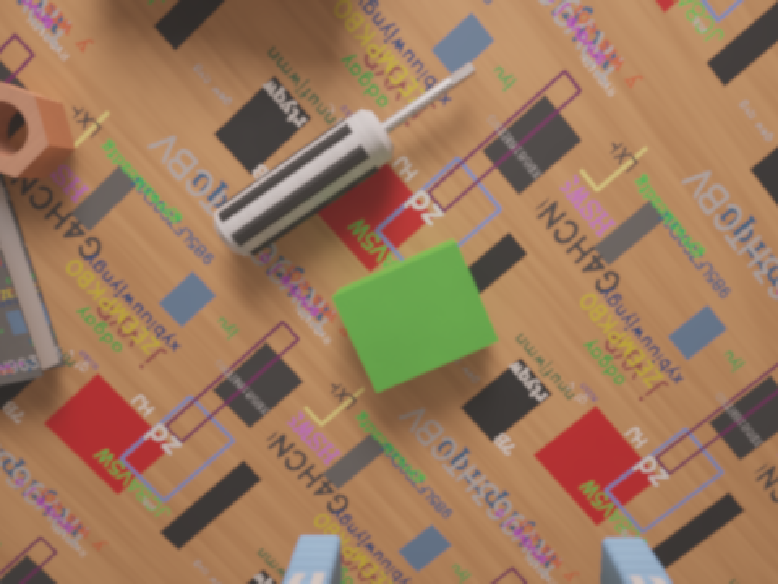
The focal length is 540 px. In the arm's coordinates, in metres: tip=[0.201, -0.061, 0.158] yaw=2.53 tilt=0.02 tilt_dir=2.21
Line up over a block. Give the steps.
Block: pixel (415, 315)
Going straight down, the gripper lands at: (442, 381)
Offset right in the picture: about -0.011 m
Offset up in the picture: about 0.035 m
Picture right, in the arm's axes = (cos(yaw), sin(yaw)) = (cos(2.53), sin(2.53)) = (-0.819, 0.574)
Picture up, in the arm's axes = (-sin(yaw), cos(yaw)) = (-0.574, -0.819)
Move = offset right * picture right + offset up * picture up = -0.011 * (-0.819, 0.574) + 0.035 * (-0.574, -0.819) = (-0.011, -0.035) m
New position = tip + move = (0.201, -0.061) + (-0.011, -0.035) = (0.190, -0.096) m
Distance to move = sqrt((-0.011)^2 + (-0.035)^2) = 0.037 m
Lined up to begin with (within 0.02 m)? 0.037 >= 0.02, so no
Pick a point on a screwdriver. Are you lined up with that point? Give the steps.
Screwdriver: pixel (316, 174)
Going straight down, the gripper lands at: (442, 381)
Offset right in the picture: about -0.048 m
Offset up in the picture: about 0.089 m
Picture right, in the arm's axes = (cos(yaw), sin(yaw)) = (cos(2.53), sin(2.53)) = (-0.819, 0.574)
Picture up, in the arm's axes = (-sin(yaw), cos(yaw)) = (-0.574, -0.819)
Move = offset right * picture right + offset up * picture up = -0.048 * (-0.819, 0.574) + 0.089 * (-0.574, -0.819) = (-0.012, -0.100) m
New position = tip + move = (0.201, -0.061) + (-0.012, -0.100) = (0.189, -0.161) m
Distance to move = sqrt((-0.012)^2 + (-0.100)^2) = 0.101 m
Lined up (within 0.02 m)? 0.101 >= 0.02, so no
